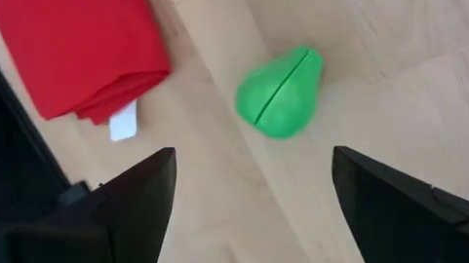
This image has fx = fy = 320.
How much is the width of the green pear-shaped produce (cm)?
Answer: Maybe 4.3 cm.
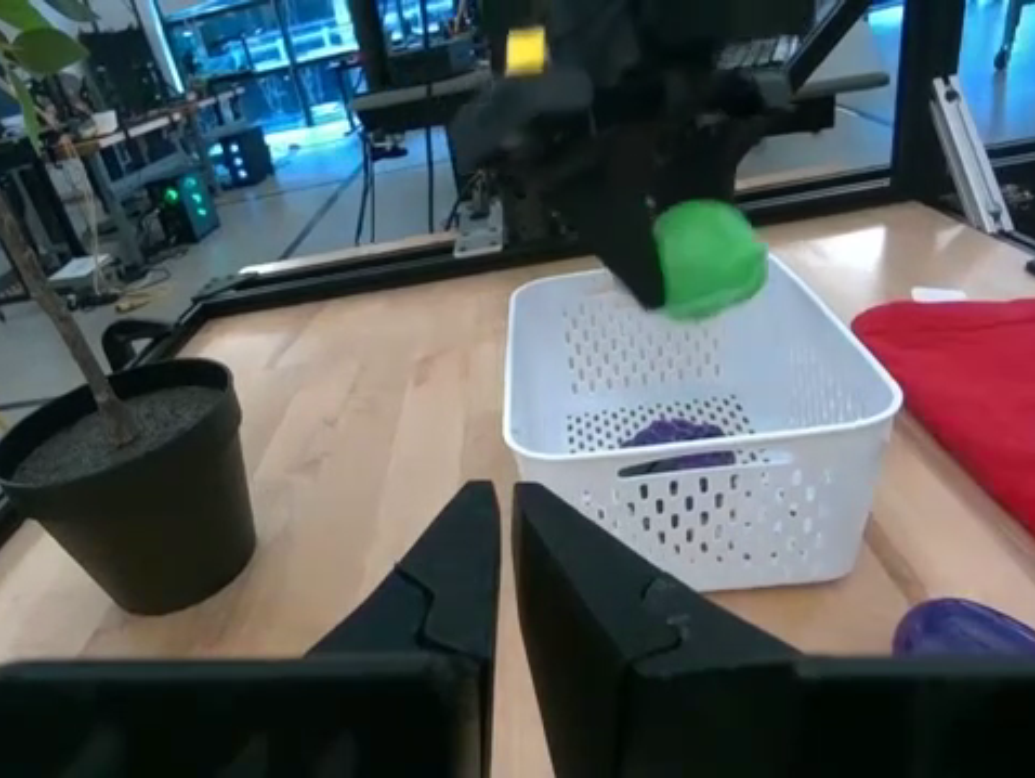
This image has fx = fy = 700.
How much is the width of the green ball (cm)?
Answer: Maybe 4.1 cm.
